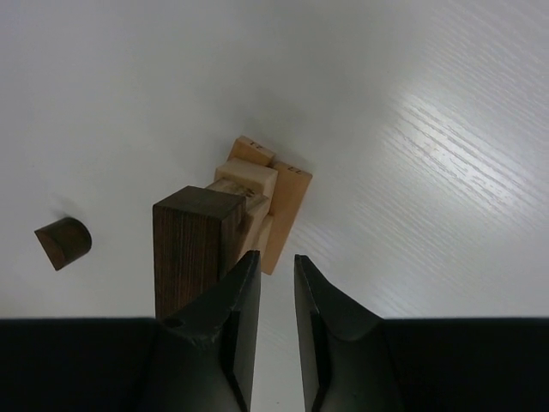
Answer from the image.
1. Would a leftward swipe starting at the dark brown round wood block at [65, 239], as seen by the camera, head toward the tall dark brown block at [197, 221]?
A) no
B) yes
A) no
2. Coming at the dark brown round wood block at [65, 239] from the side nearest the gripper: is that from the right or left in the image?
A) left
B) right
B) right
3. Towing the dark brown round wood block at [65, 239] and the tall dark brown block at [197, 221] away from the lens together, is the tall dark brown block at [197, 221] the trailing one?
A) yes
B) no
A) yes
